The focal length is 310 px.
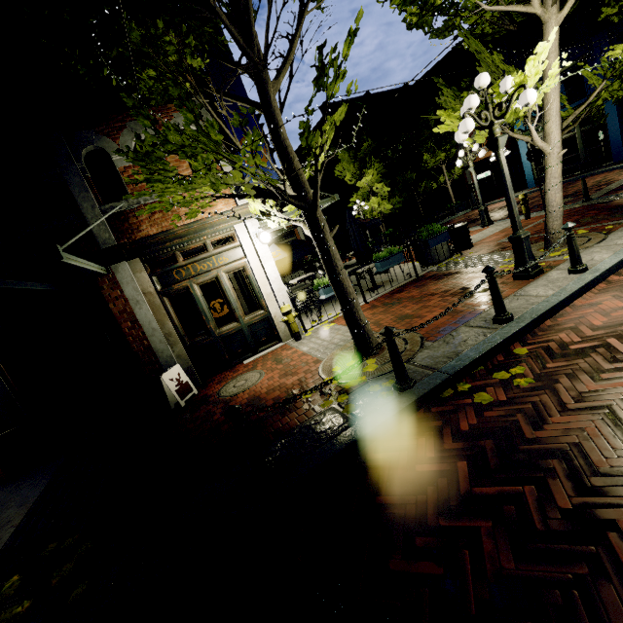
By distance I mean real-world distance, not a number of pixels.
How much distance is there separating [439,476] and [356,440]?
2.93 ft

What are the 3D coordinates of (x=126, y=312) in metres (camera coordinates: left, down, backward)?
(3.99, 0.03, -6.70)

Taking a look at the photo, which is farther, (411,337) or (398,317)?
(398,317)

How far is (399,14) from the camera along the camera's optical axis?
5.49 m

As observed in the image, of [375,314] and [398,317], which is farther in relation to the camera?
[375,314]

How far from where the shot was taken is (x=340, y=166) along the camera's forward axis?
22.2 metres

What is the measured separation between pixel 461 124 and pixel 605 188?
39.3 feet

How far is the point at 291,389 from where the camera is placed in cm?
523

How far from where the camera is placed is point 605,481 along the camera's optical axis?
7.10 feet

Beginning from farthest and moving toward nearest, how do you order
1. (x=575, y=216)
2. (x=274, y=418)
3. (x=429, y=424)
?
(x=575, y=216)
(x=274, y=418)
(x=429, y=424)

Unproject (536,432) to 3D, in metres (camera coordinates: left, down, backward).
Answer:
(-1.99, 1.07, -2.75)

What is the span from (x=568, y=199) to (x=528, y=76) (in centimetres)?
1134

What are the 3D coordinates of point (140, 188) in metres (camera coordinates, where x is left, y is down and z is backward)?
(3.67, -2.65, -6.69)

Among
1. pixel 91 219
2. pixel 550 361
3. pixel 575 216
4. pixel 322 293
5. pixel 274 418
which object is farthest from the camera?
pixel 575 216

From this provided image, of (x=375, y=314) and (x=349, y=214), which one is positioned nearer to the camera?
(x=375, y=314)

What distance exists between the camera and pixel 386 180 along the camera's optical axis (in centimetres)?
2273

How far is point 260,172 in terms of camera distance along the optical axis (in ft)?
12.8

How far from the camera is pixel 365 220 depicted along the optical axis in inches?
468

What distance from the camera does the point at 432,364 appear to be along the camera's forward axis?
13.9 feet

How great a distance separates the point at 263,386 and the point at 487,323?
3941mm

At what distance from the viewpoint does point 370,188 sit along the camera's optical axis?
21.9m

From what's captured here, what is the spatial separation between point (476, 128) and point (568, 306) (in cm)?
356

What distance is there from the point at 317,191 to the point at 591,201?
11420 mm
